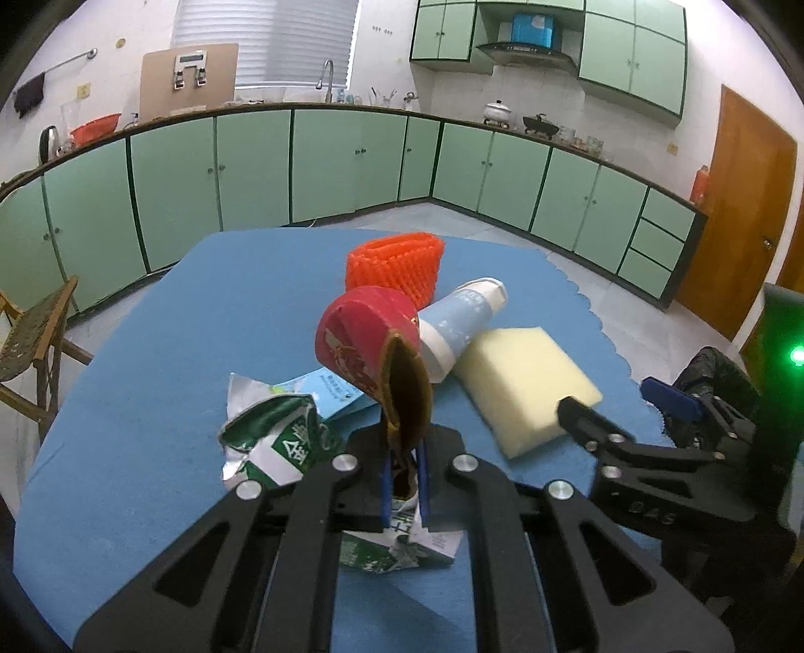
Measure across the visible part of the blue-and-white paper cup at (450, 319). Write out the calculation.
Physical span ≈ 3.6 cm
Endpoints: (432, 304), (473, 338)
Span in pixels = √((473 − 432)² + (338 − 304)²) = 53 px
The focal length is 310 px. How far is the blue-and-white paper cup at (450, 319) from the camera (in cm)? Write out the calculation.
Distance = focal length × physical span ÷ span in pixels = 310 × 3.6 ÷ 53 = 21.1 cm
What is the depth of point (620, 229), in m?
1.61
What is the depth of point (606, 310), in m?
1.44
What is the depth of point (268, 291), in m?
0.30
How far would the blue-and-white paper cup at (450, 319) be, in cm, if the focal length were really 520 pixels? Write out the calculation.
Distance = focal length × physical span ÷ span in pixels = 520 × 3.6 ÷ 53 = 35.3 cm
